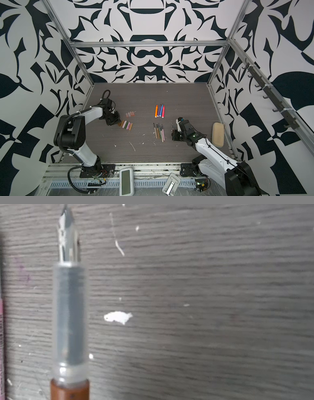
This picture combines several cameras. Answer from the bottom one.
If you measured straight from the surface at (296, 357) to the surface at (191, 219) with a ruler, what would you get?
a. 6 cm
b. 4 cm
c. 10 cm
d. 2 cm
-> a
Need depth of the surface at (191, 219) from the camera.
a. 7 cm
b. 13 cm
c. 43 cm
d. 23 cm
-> b
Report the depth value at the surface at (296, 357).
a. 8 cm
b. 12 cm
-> b
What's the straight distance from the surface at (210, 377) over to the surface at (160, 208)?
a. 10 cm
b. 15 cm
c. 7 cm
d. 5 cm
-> c
